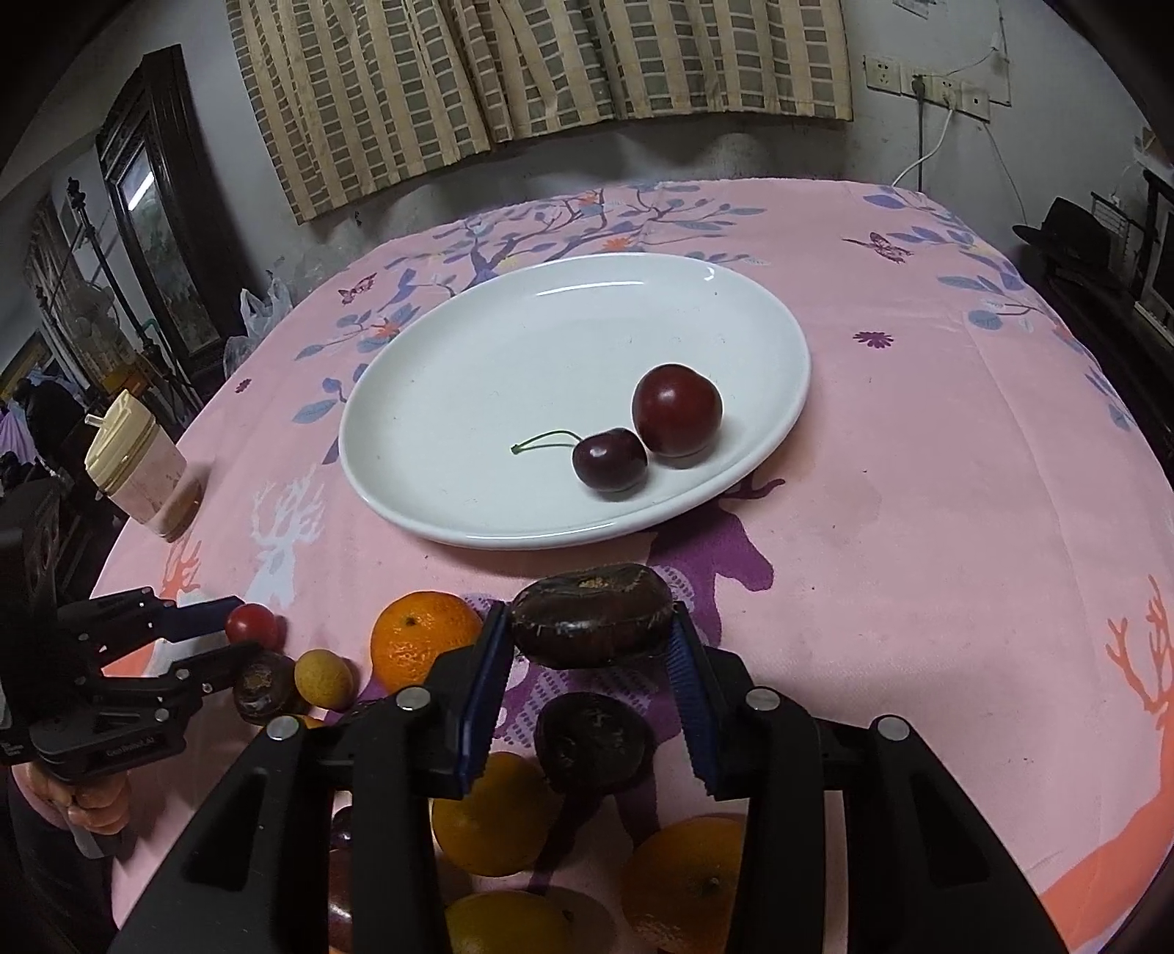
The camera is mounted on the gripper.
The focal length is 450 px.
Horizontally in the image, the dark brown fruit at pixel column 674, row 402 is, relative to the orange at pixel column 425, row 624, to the right.
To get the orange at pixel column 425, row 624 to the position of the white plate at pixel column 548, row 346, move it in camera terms 2.9 centimetres to the right, 14.3 centimetres up and 14.1 centimetres forward.
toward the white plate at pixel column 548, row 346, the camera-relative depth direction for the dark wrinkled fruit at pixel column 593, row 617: farther
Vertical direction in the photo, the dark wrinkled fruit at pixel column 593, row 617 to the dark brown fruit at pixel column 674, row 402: up.
